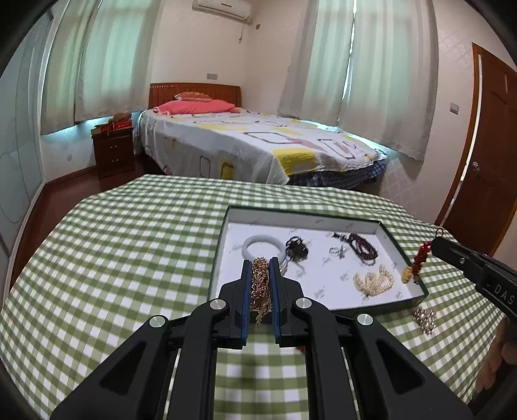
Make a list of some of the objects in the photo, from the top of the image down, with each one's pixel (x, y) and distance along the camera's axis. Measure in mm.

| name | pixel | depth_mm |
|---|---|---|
| pink pillow | [173, 107] | 1672 |
| bed | [247, 145] | 668 |
| brown wooden nightstand | [113, 150] | 1489 |
| white bangle | [281, 256] | 303 |
| white shallow box | [323, 278] | 281 |

